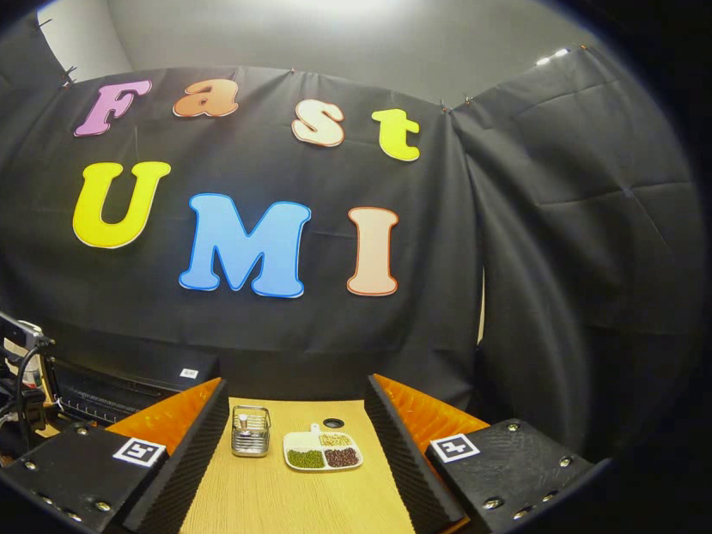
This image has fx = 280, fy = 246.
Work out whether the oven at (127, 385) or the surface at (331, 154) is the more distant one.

surface at (331, 154)

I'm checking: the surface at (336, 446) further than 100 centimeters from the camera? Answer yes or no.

no

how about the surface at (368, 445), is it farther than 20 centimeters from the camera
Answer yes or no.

yes

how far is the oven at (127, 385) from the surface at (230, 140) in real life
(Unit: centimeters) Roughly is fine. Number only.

79

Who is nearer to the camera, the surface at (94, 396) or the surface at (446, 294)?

surface at (94, 396)

